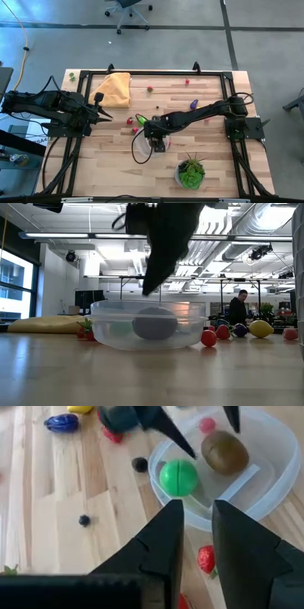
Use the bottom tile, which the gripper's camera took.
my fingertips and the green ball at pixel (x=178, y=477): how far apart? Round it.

11 inches in a straight line.

